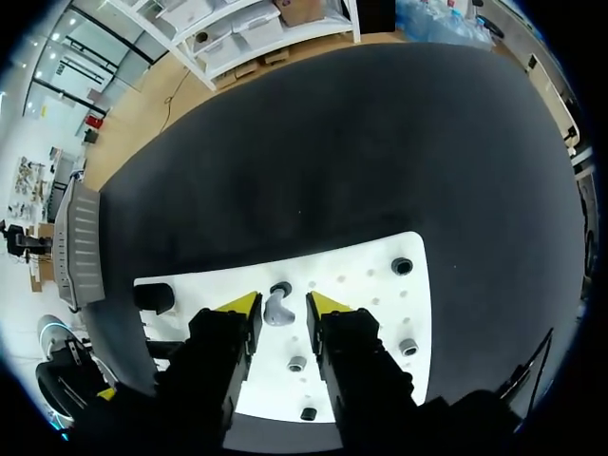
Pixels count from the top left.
Of the surface at (186, 321) and the surface at (395, 92), which one is farther from the camera?
the surface at (186, 321)

Of the surface at (397, 310) and the surface at (198, 230), which one is farther from the camera?
the surface at (198, 230)

Of the surface at (260, 275) and the surface at (179, 263), which one is farther from the camera?
the surface at (179, 263)

